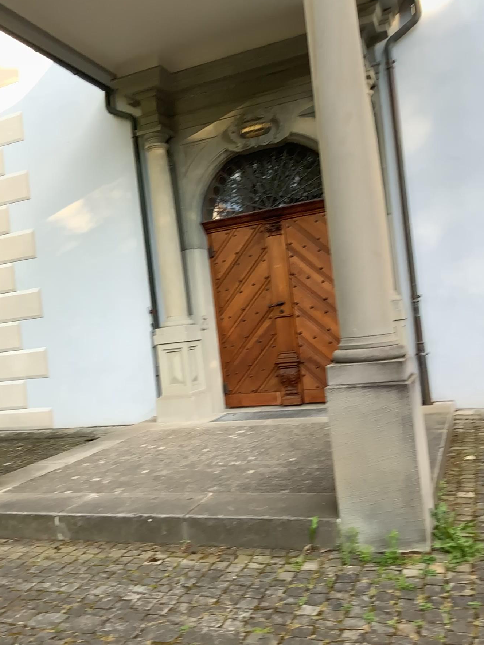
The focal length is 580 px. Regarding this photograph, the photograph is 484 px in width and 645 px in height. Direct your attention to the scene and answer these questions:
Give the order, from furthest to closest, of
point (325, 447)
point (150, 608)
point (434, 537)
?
point (325, 447), point (434, 537), point (150, 608)

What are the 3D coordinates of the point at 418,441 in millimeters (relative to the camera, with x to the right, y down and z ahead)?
(848, 574, 2791)

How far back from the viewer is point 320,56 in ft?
9.78

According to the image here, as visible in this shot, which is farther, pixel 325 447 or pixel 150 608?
pixel 325 447

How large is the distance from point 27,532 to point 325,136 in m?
3.02

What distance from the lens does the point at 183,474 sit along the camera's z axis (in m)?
4.11

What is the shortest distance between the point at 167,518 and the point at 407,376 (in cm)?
160

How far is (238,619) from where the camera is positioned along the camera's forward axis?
7.80 feet

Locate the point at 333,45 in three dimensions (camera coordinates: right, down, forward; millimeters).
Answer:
(470, -1416, 2948)

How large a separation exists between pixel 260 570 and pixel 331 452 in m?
0.67

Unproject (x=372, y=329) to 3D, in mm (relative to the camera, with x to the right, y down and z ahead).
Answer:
(657, 38, 2928)

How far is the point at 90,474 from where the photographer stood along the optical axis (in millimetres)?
4400

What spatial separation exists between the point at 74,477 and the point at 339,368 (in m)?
2.44

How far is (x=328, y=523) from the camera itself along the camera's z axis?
3.02m

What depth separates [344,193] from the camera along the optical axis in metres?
2.95

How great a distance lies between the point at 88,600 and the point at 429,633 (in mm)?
1525

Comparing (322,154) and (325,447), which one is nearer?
(322,154)

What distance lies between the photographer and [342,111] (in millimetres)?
2957

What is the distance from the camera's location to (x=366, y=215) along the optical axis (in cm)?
294

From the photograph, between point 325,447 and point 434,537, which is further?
point 325,447

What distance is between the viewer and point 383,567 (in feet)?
8.77

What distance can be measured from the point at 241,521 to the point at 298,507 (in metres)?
0.32

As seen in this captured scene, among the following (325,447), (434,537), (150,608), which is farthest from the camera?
(325,447)
